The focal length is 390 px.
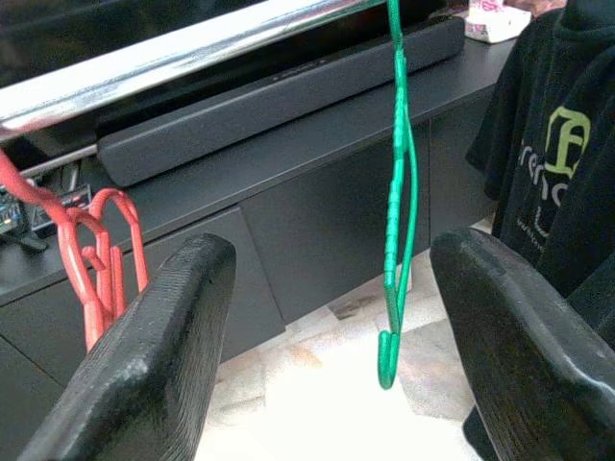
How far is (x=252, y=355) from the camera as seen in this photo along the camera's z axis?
1.065 metres

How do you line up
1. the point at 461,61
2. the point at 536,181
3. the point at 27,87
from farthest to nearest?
the point at 461,61, the point at 536,181, the point at 27,87

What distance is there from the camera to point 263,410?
3.096ft

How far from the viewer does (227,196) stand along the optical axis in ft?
2.025

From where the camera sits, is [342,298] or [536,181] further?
[342,298]

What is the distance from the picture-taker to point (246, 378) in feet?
3.338

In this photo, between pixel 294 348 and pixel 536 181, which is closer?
pixel 536 181

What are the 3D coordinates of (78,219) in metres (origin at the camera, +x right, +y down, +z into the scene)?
(-0.139, -0.005, 0.233)

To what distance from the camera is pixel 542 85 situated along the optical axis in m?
0.436

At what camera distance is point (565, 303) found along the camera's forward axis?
0.065 metres

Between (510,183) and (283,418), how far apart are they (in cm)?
72.1

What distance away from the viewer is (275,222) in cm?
67.9

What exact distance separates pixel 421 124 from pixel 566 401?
0.724 m

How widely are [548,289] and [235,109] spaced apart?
70.6cm

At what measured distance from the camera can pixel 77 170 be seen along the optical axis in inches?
30.17

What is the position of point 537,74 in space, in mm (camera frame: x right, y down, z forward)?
(258, -176, 444)

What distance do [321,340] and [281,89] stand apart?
653mm

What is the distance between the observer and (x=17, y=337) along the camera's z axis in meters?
0.572

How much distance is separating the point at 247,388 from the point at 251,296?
0.382 meters

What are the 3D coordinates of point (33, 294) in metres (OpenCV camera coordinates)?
(-0.395, 0.094, 0.552)

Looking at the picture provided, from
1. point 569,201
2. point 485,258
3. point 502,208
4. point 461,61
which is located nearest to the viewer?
point 485,258

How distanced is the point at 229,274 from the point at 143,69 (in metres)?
0.149

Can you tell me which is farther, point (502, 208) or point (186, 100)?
point (186, 100)
